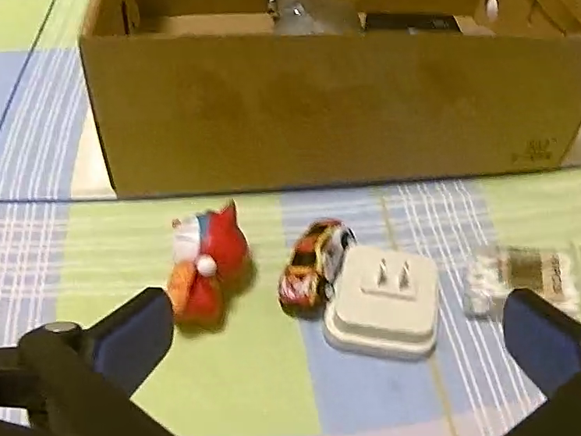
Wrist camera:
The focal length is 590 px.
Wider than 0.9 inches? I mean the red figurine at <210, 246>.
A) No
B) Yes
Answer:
B
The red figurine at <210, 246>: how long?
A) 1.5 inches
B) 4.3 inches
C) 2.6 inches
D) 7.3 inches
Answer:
C
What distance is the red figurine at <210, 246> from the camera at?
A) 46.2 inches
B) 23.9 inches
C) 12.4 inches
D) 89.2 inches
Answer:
C
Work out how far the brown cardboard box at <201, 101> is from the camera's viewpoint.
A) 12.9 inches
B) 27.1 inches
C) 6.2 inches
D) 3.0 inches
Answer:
A
